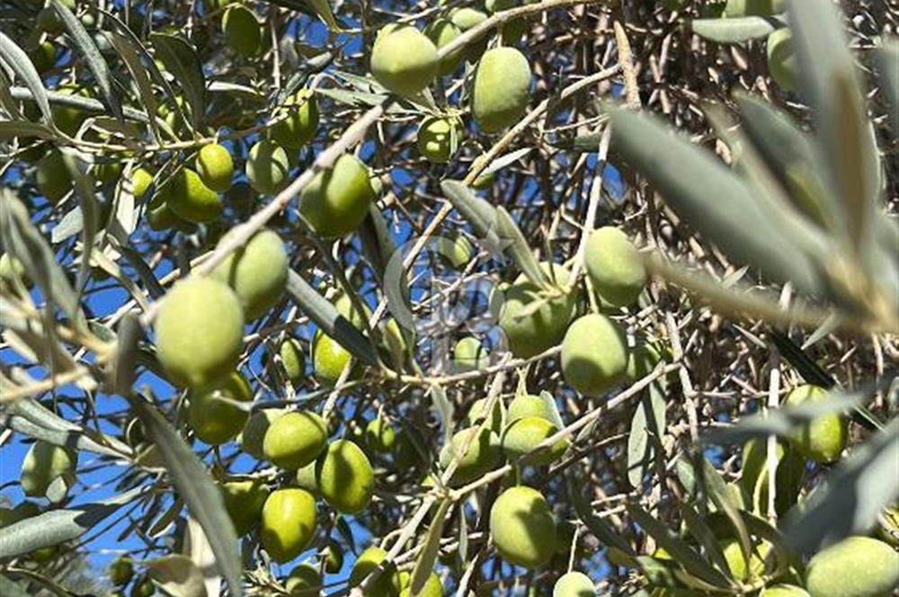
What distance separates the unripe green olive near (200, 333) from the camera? about 38.9 cm
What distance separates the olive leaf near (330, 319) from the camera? about 47.4 cm
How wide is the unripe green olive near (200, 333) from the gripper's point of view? about 1.9 cm
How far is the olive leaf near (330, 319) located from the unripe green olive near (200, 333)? about 8.9 cm
